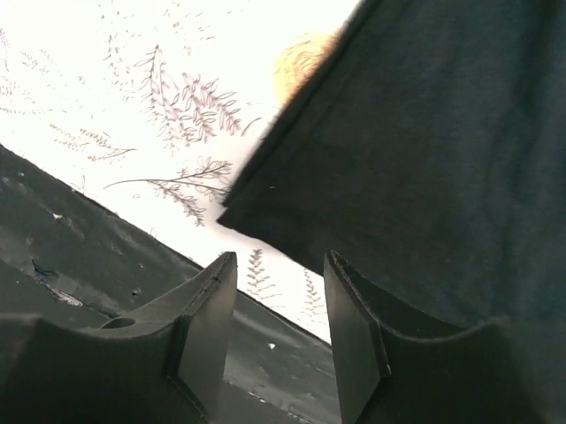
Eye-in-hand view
> So how far away from us is the spot at <110, 218> in this picture?
0.182 m
> Which is nearer to us in this shot, the spot at <453, 300> or the spot at <272, 116>?
the spot at <272, 116>
> Estimate the true distance between the spot at <434, 64> and the spot at <272, 116>.
0.073 m
